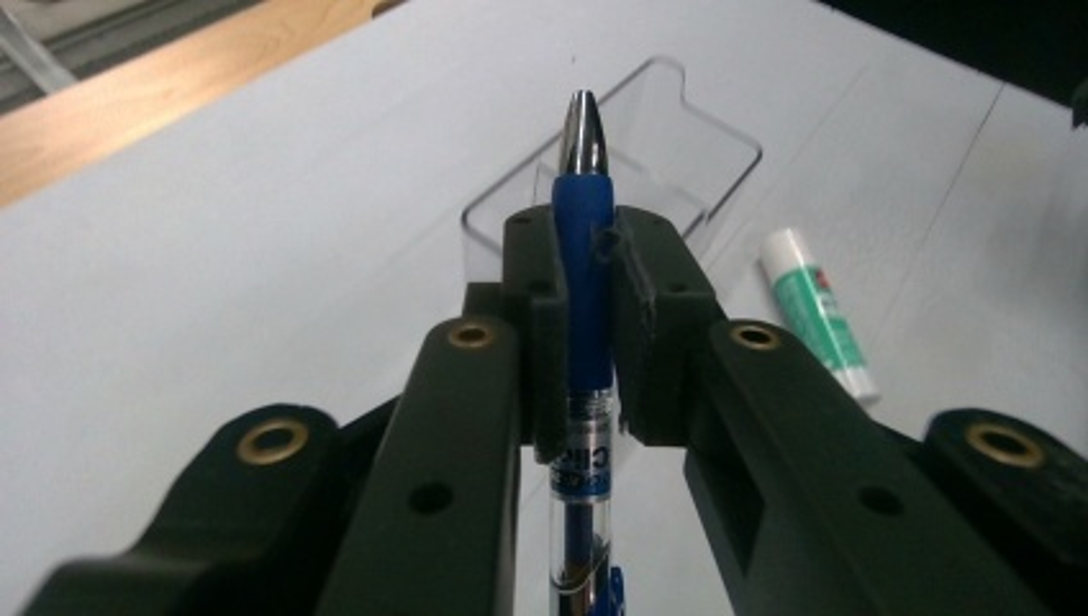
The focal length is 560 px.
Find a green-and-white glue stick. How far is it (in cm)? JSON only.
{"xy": [817, 324], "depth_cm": 26.7}
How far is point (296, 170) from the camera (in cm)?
31.7
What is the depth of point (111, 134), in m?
0.345
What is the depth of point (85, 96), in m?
0.360
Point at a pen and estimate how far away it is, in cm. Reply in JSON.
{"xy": [583, 206], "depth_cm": 10.6}
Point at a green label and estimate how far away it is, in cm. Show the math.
Pixel: (801, 288)
Edges: (793, 270), (838, 368)
Apparent size = √((838 − 793)² + (368 − 270)²) = 108 px
Real size ≈ 5.4 cm
Depth = focal length × real size / apparent size = 560 × 5.4 / 108 = 28.0 cm
